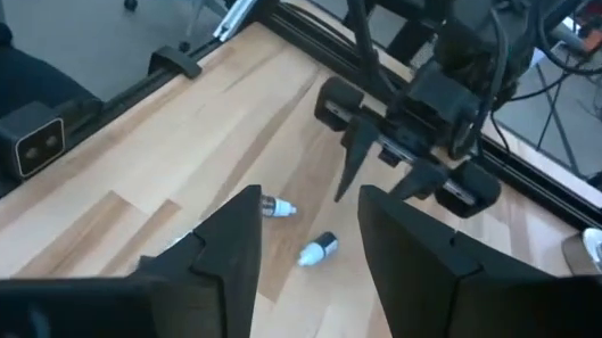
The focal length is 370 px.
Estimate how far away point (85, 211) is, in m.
0.31
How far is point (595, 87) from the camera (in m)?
4.53
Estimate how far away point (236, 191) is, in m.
0.38
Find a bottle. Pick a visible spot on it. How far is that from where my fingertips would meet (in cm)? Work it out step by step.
Where the fingertips would meet: pixel (310, 198), depth: about 10.9 cm
Bottle: pixel (315, 252), depth: about 35.3 cm
Ahead = object depth - fingertip depth = 35.3 - 10.9 = 24.4 cm
Right of the fingertips: about 2.9 cm
Down from the fingertips: about 9.3 cm
Total distance = sqrt(ahead^2 + right^2 + down^2) = sqrt(24.4^2 + 2.9^2 + 9.3^2) = 26.3 cm
